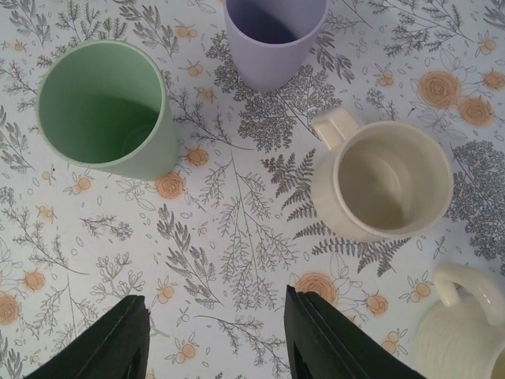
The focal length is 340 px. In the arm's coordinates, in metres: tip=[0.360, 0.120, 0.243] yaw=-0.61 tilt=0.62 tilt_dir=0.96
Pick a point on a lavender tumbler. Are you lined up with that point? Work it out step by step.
Lavender tumbler: at (272, 31)
Going straight down, the gripper lands at: (228, 271)
Gap right in the picture: about 0.046 m
Gap up in the picture: about 0.229 m
Picture right, in the arm's axes = (cos(yaw), sin(yaw)) = (cos(-0.61), sin(-0.61)) = (0.820, -0.573)
Picture up, in the arm's axes = (-sin(yaw), cos(yaw)) = (0.573, 0.820)
Move = gap right * picture right + gap up * picture up = 0.046 * (0.820, -0.573) + 0.229 * (0.573, 0.820) = (0.169, 0.161) m
Goal = tip + move = (0.360, 0.120) + (0.169, 0.161) = (0.529, 0.281) m
Distance to move = sqrt(0.169^2 + 0.161^2) = 0.233 m
Lined up (within 0.02 m)? 0.233 >= 0.02, so no
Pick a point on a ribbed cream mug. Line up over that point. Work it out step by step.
Ribbed cream mug: at (481, 332)
Going straight down, the gripper lands at: (228, 271)
Gap right in the picture: about 0.183 m
Gap up in the picture: about -0.040 m
Picture right, in the arm's axes = (cos(yaw), sin(yaw)) = (cos(-0.61), sin(-0.61)) = (0.820, -0.573)
Picture up, in the arm's axes = (-sin(yaw), cos(yaw)) = (0.573, 0.820)
Move = gap right * picture right + gap up * picture up = 0.183 * (0.820, -0.573) + (-0.040) * (0.573, 0.820) = (0.127, -0.138) m
Goal = tip + move = (0.360, 0.120) + (0.127, -0.138) = (0.487, -0.018) m
Distance to move = sqrt(0.127^2 + (-0.138)^2) = 0.188 m
Lined up to begin with (within 0.02 m)? 0.188 >= 0.02, so no
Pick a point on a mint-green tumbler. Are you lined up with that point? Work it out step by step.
Mint-green tumbler: at (101, 106)
Going straight down, the gripper lands at: (228, 271)
Gap right in the picture: about -0.105 m
Gap up in the picture: about 0.139 m
Picture right, in the arm's axes = (cos(yaw), sin(yaw)) = (cos(-0.61), sin(-0.61)) = (0.820, -0.573)
Picture up, in the arm's axes = (-sin(yaw), cos(yaw)) = (0.573, 0.820)
Move = gap right * picture right + gap up * picture up = -0.105 * (0.820, -0.573) + 0.139 * (0.573, 0.820) = (-0.006, 0.174) m
Goal = tip + move = (0.360, 0.120) + (-0.006, 0.174) = (0.354, 0.294) m
Distance to move = sqrt((-0.006)^2 + 0.174^2) = 0.174 m
Lined up (within 0.02 m)? 0.174 >= 0.02, so no
